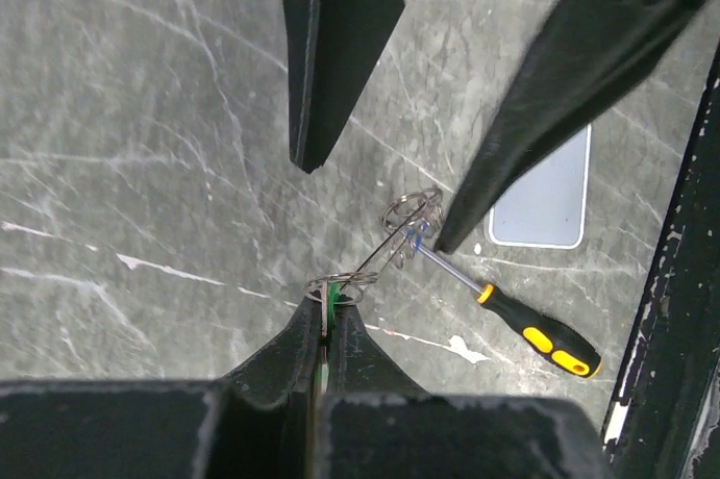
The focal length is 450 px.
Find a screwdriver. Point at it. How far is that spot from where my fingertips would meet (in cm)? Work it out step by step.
Where the fingertips would meet: pixel (333, 304), depth ~ 14.9 cm
Screwdriver: pixel (556, 343), depth ~ 33.2 cm
Forward = object depth - fingertip depth = 33.2 - 14.9 = 18.3 cm
Right of the fingertips ~ 15.8 cm
Down from the fingertips ~ 5.0 cm
Distance = sqrt(forward**2 + right**2 + down**2) = sqrt(18.3**2 + 15.8**2 + 5.0**2) = 24.7 cm
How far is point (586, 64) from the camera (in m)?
0.08
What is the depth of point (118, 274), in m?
0.39
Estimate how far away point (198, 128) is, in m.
0.38
